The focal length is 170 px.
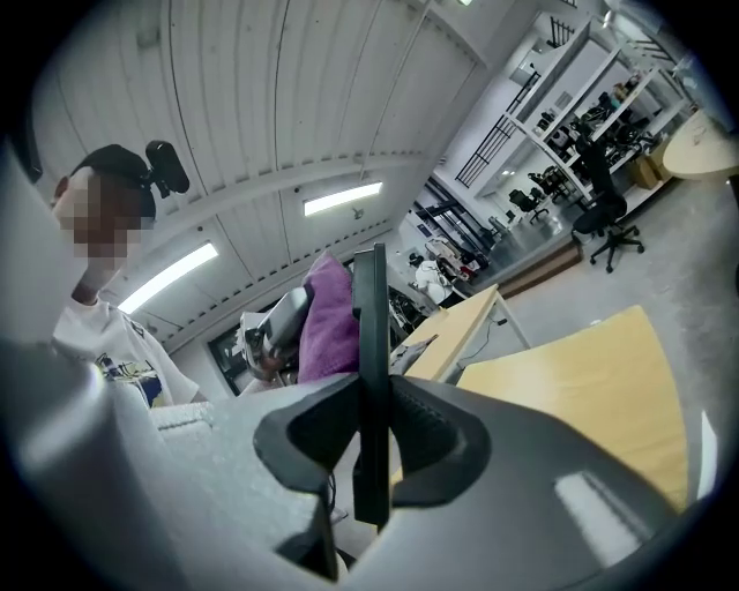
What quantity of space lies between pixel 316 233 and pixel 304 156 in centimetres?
116.7

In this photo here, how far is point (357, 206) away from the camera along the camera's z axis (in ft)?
7.777

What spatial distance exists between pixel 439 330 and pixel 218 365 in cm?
286.0

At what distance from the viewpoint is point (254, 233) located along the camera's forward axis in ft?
5.084

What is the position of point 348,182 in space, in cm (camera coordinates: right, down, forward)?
(-29.6, -126.2, 185.3)

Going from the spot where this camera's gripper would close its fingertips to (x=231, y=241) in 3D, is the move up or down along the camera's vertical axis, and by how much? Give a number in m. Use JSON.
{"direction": "up", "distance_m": 0.529}

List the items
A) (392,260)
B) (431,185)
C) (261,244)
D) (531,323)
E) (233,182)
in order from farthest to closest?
(431,185) > (392,260) > (261,244) > (531,323) > (233,182)

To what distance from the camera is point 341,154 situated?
1.429 meters

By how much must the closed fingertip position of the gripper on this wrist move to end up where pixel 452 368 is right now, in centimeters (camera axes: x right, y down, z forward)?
(33.4, 27.4, 54.7)

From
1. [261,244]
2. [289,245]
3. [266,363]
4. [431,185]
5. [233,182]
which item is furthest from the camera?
[431,185]

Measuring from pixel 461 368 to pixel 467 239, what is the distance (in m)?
3.935

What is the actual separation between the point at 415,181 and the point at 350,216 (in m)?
1.234

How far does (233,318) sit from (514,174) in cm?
818.5

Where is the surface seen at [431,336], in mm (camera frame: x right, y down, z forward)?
(370, 296, 1064)

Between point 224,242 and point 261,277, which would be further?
point 261,277

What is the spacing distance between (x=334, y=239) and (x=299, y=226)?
33.00 inches

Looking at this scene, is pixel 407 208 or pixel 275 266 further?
pixel 407 208

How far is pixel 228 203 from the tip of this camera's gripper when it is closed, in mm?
1561

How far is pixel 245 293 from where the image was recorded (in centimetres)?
212.6

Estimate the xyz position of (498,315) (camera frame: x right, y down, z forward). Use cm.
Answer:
(154.8, 31.8, 188.4)

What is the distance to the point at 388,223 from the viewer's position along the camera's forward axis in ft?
11.318

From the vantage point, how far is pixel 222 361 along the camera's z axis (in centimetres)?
193.8

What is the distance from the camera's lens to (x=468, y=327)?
77.3cm

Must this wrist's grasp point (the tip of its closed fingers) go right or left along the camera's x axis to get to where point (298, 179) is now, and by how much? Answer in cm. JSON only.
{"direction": "left", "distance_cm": 62.7}

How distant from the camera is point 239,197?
1034mm

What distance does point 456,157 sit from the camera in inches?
188.73
